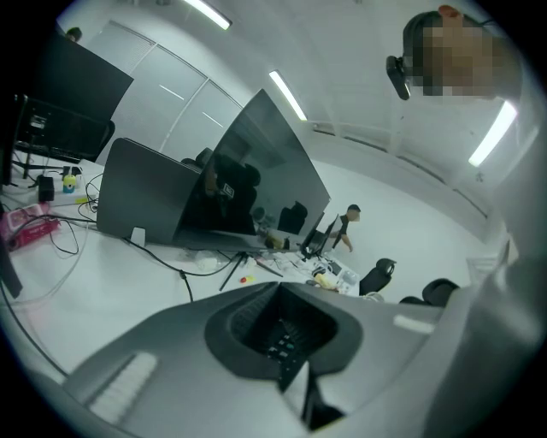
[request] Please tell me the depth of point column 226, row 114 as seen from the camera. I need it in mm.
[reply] Roughly 2048mm.
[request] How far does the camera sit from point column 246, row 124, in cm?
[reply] The camera is 21.7cm from point column 246, row 124.
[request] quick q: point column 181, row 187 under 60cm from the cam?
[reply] yes
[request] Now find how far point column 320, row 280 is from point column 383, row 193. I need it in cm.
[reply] About 279.9cm, straight-line.
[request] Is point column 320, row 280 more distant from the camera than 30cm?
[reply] yes
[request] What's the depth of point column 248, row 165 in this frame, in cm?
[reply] Its depth is about 26.9cm.
